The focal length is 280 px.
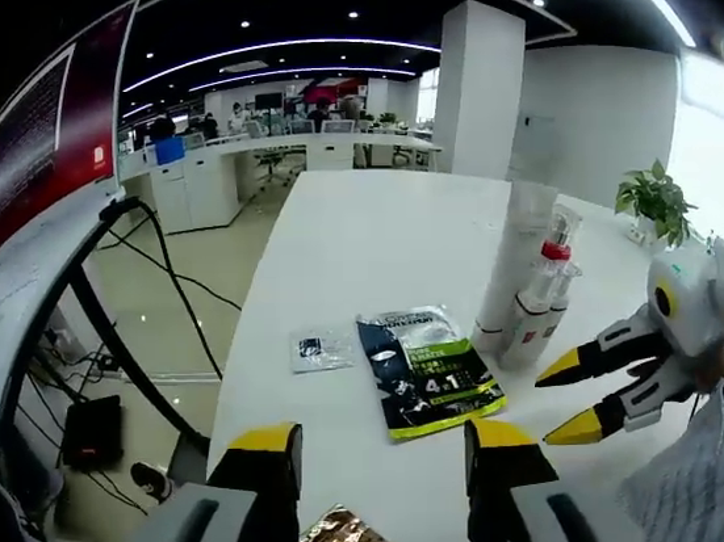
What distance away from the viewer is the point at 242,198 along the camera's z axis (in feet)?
8.423

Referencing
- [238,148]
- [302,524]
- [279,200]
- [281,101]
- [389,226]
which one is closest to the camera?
[302,524]

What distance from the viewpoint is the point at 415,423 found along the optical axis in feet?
0.669

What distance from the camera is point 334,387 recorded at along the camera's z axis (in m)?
0.239

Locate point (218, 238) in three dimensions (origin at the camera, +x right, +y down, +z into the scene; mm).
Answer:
(-1194, -295, 2094)

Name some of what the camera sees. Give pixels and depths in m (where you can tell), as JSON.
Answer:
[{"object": "white table", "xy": [339, 253], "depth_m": 0.451}, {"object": "small grey sachet", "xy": [321, 349], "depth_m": 0.277}, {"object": "potted plant", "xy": [656, 201]}]

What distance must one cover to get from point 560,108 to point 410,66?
344.6 cm

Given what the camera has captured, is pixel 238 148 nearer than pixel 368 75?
Yes

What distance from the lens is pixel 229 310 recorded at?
4.512 ft

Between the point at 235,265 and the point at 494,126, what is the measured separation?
2.464m

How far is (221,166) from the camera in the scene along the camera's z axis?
6.586 feet

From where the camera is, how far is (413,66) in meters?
4.300

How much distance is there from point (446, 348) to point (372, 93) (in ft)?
18.588

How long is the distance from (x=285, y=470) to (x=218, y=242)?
2291 millimetres

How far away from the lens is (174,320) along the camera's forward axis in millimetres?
1289

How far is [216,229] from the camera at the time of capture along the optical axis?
7.408 feet

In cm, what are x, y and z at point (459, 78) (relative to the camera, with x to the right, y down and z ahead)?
(82.4, -176.6, 194.4)

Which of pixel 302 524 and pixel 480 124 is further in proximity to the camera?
pixel 480 124
